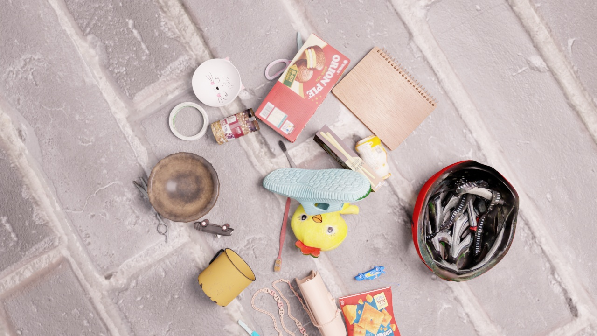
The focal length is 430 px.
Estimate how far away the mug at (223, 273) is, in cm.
99.4
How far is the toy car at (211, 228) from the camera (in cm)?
101.9
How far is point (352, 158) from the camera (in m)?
0.985
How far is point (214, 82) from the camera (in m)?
1.004
